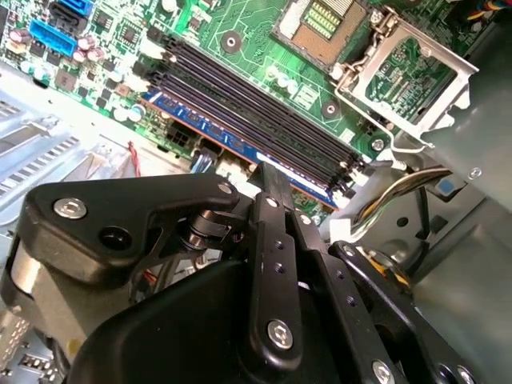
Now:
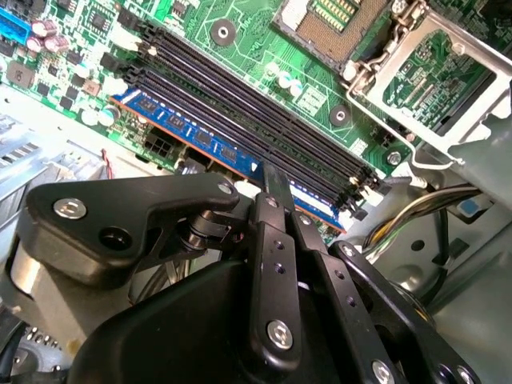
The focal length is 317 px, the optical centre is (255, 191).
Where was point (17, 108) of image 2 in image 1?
[58, 107]
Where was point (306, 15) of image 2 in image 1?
[300, 26]
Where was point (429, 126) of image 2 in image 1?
[406, 116]
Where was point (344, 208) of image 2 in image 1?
[336, 188]
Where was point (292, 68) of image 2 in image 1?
[289, 70]
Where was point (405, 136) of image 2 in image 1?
[385, 125]
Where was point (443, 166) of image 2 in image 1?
[417, 150]
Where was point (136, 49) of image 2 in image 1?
[160, 57]
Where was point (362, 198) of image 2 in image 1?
[351, 179]
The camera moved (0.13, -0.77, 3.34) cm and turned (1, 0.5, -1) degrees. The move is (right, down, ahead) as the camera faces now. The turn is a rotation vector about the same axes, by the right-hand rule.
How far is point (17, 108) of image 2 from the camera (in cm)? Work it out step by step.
Match in image 1: (58, 107)
Lens distortion: small
With the camera's turn undone = (58, 107) rotated by (-1, -0.5, 1) degrees = (57, 109)
Shift in x = 57 - 17 = 40 px
Pixels from centre = 57 - 255 = -198 px
Depth = (focal length * move right - pixels from centre * move ahead) / shift = (317 * 0.13 - (-198) * 3.34) / 40 = (41.21 - (-661.32)) / 40 = 702.53 / 40 = 17.6 cm
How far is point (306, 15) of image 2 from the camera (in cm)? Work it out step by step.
Match in image 1: (300, 26)
Lens distortion: small
With the camera's turn undone = (300, 26) rotated by (-1, -0.5, 1) degrees = (300, 34)
Shift in y = 34 - 15 = 19 px
Pixels from centre = 34 - 191 = -157 px
Depth = (focal length * move down - pixels from centre * move ahead) / shift = (317 * (-0.77) - (-157) * 3.34) / 19 = (-244.09 - (-524.38)) / 19 = 280.29 / 19 = 14.8 cm
